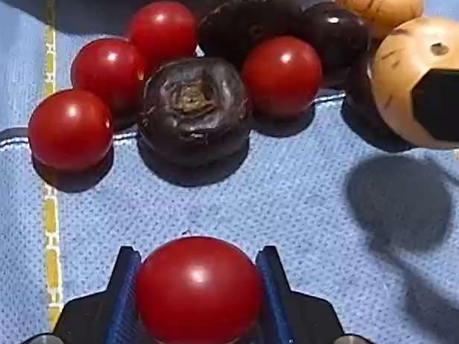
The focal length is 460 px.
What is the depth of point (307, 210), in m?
0.151
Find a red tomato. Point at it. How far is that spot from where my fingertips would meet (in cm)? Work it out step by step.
Where the fingertips would meet: pixel (195, 268), depth ≈ 13.1 cm
Red tomato: pixel (196, 288), depth ≈ 10.1 cm
Forward = object depth - fingertip depth = 10.1 - 13.1 = -3.0 cm
Right of the fingertips ≈ 0.0 cm
Down from the fingertips ≈ -0.3 cm
Straight-line distance = √(forward² + right² + down²) = √((-3.0)² + 0.0² + (-0.3)²) = 3.0 cm
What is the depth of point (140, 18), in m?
0.183
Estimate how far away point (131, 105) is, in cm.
17.0
